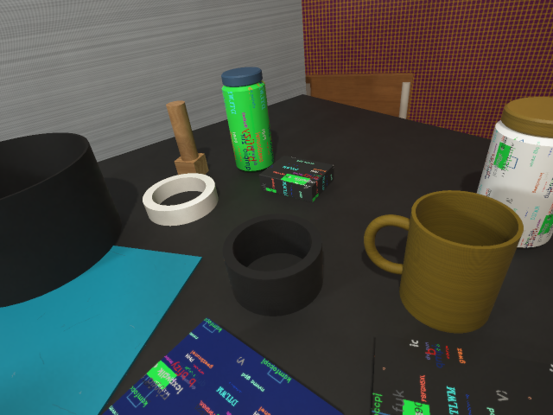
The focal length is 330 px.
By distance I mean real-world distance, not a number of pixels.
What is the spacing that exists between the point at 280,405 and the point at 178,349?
0.087 meters

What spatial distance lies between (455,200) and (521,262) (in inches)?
4.59

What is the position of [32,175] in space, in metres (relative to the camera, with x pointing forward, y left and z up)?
(0.465, 0.343, 0.046)

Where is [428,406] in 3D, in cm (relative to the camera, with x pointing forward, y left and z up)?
(20.9, -9.6, -12.6)

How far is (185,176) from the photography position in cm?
50.2

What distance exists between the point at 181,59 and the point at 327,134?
0.329 metres

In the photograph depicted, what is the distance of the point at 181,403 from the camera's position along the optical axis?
0.212 m

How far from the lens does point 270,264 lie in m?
0.359

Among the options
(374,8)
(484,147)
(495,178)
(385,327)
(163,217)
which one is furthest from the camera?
(374,8)

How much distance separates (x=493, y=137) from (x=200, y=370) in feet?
1.087

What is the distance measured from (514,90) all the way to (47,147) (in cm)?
234.0

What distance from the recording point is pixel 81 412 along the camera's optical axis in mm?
246

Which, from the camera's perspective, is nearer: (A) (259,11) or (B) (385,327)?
(B) (385,327)

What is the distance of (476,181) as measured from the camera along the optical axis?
1.483 feet

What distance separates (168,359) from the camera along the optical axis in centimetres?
23.9

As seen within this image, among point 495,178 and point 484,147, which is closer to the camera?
point 495,178

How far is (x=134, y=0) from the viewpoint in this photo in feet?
1.896

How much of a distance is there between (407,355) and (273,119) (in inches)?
23.57

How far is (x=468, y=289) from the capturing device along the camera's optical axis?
242mm

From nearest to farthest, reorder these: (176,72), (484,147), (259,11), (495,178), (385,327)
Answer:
(385,327), (495,178), (484,147), (176,72), (259,11)

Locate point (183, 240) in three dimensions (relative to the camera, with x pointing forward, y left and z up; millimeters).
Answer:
(411, 115, -41)

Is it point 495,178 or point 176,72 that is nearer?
point 495,178

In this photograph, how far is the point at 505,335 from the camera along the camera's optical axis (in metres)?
0.266
